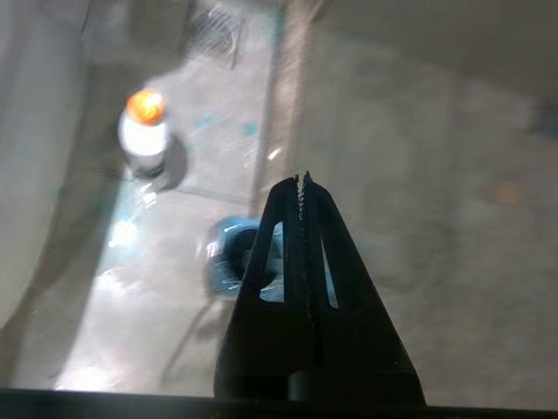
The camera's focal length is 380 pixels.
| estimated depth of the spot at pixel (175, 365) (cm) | 60 |
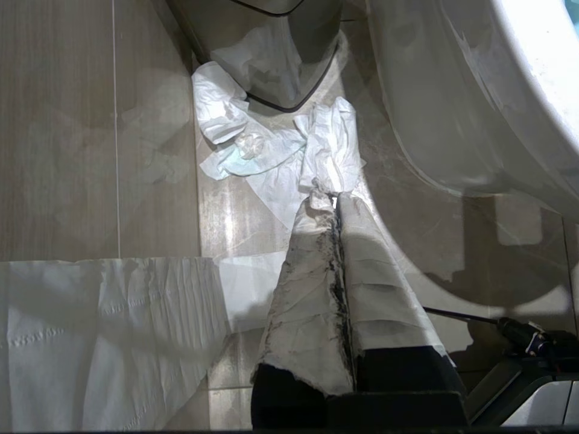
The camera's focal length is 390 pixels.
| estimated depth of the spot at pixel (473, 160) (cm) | 54 |
